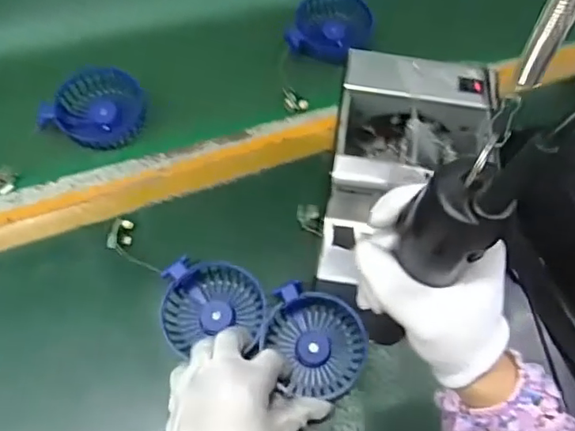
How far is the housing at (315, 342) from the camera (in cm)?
47.3
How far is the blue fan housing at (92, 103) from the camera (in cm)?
57.7
